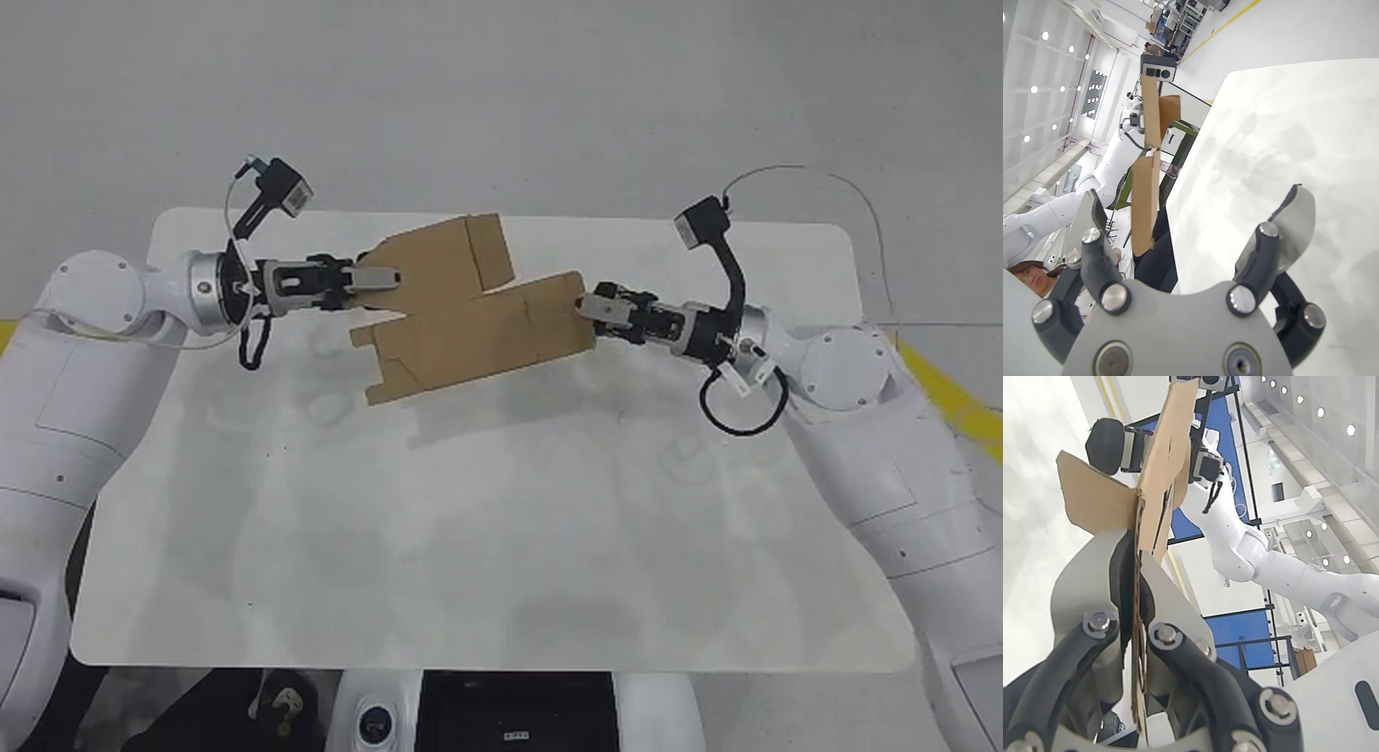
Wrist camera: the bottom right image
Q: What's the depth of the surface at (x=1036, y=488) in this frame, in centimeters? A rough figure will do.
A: about 40 cm
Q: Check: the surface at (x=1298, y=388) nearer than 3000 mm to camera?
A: nope
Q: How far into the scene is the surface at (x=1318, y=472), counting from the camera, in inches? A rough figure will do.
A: about 251 in
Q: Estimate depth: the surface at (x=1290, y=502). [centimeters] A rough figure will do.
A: about 640 cm
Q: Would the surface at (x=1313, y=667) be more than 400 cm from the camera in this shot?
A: nope
